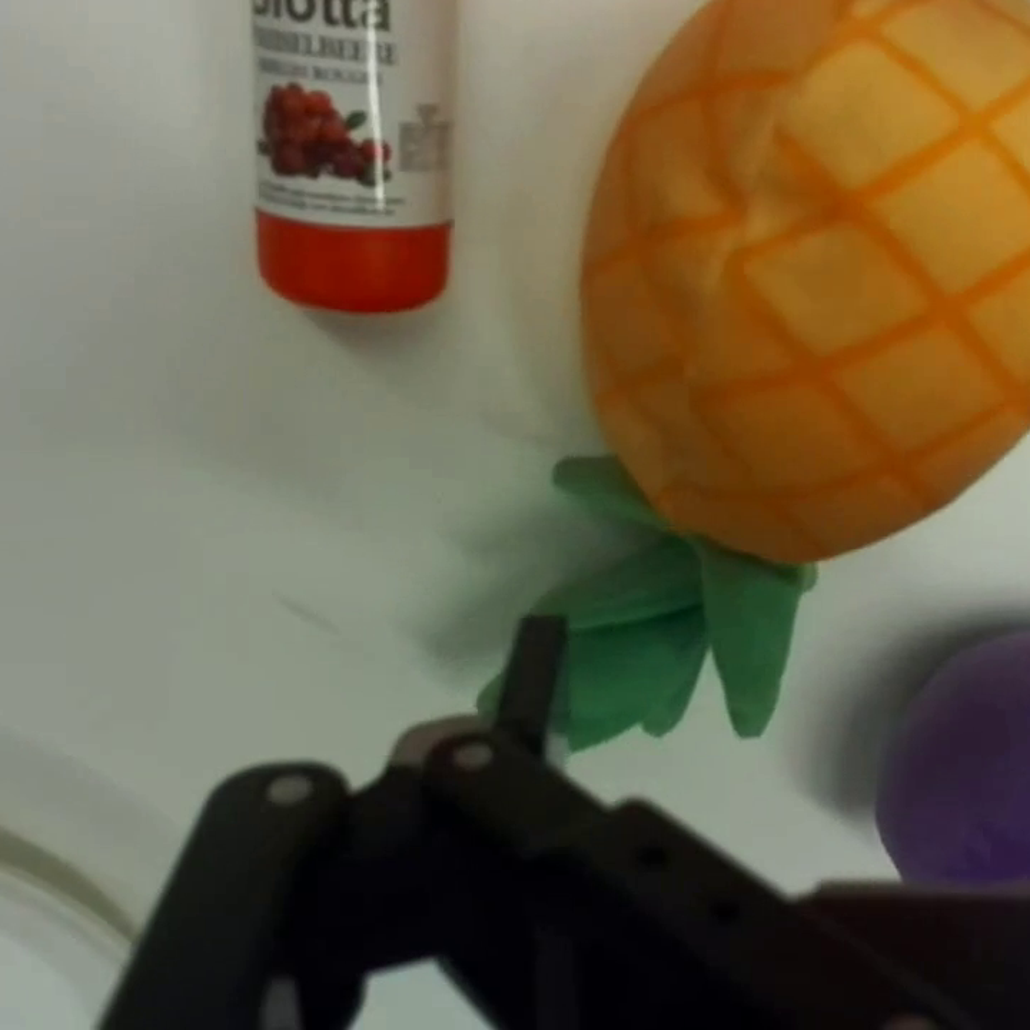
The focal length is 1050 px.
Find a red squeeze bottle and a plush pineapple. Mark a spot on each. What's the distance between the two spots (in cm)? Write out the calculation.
Red squeeze bottle: pixel (355, 55), depth ≈ 15.6 cm
Plush pineapple: pixel (876, 190), depth ≈ 14.2 cm
Difference in the image plane ≈ 7.8 cm
Depth difference = 15.6 − 14.2 = 1.4 cm
Straight-line distance = √(difference in the image plane² + depth difference²) = √(7.8² + 1.4²) = 7.9 cm
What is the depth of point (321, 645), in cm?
23.4
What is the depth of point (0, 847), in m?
0.235
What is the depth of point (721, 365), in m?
0.154
